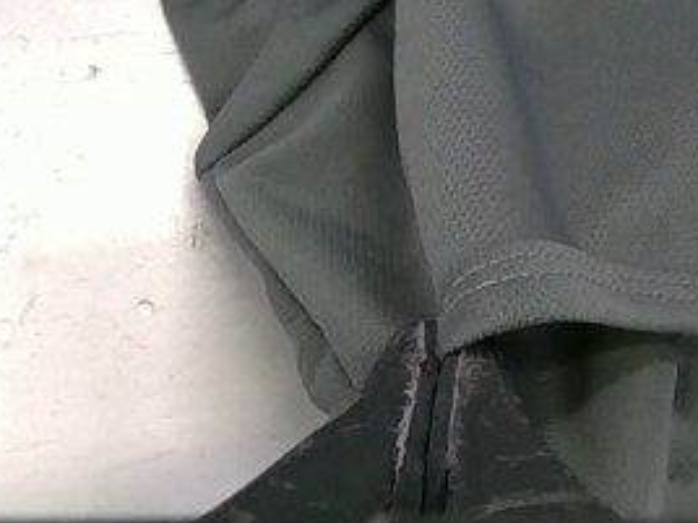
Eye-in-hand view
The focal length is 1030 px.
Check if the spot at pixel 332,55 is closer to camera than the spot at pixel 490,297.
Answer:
No
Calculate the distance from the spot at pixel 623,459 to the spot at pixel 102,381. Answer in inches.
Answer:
4.7 in
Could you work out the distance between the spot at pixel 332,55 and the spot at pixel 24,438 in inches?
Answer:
4.3 in
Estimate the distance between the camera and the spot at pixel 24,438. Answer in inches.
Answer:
9.3 in
